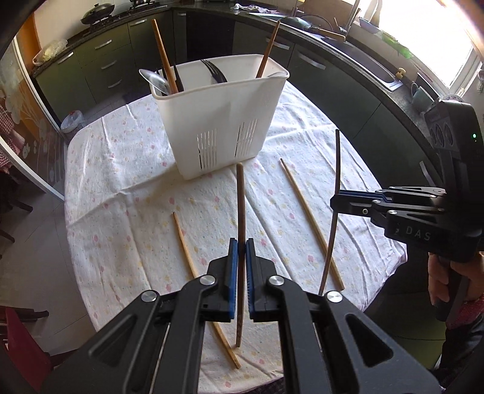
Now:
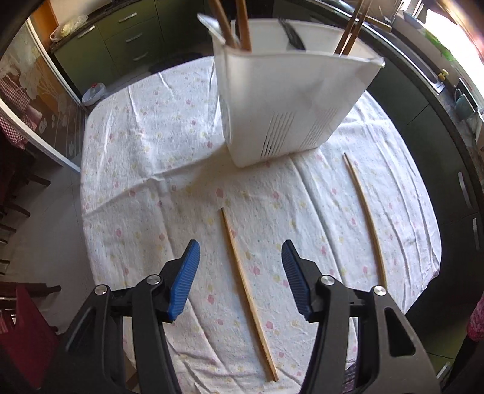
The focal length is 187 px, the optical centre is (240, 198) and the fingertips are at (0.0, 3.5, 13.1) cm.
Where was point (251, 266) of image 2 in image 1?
[199, 258]
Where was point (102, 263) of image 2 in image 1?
[83, 264]
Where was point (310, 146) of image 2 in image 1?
[246, 157]
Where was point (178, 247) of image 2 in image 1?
[141, 246]
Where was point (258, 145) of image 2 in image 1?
[195, 161]
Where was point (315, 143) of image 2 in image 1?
[250, 154]
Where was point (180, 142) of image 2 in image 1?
[142, 164]
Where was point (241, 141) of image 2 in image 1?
[181, 160]
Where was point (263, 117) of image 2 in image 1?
[189, 140]
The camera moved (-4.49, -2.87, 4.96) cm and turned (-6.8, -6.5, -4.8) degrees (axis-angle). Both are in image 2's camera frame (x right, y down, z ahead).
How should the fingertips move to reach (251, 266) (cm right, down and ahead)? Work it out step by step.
In image 1: (199, 258)
Lens distortion: small
With the camera's turn undone = (199, 258) rotated by (6.8, 6.5, 4.8) degrees = (218, 231)
Disparity in y = 231 - 266 = -35 px
Pixels from centre = 231 - 198 = 33 px
Depth = (focal length * move down - pixels from centre * move ahead) / disparity = (187 * (-2.87) - 33 * 4.96) / (-35) = (-536.69 - 163.68) / (-35) = -700.37 / (-35) = 20.0 cm
Right of the camera ≈ 1.2 cm
Down from the camera ≈ 7.6 cm
Offset = (right, down, depth) - fingertips = (1.2, 7.6, 20.0) - (0.0, 3.5, 13.1) = (1.2, 4.1, 6.9) cm
Between the fingers? no
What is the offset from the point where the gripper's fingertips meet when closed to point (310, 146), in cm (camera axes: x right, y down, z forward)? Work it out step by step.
In image 1: (246, 157)
Lens distortion: too large to triangulate
Depth ≈ 23.1 cm
Right of the camera ≈ 9.4 cm
Down from the camera ≈ -7.0 cm
Offset = (right, down, depth) - fingertips = (9.4, -7.0, 23.1) - (0.0, 3.5, 13.1) = (9.4, -10.5, 10.0) cm
Between the fingers? no
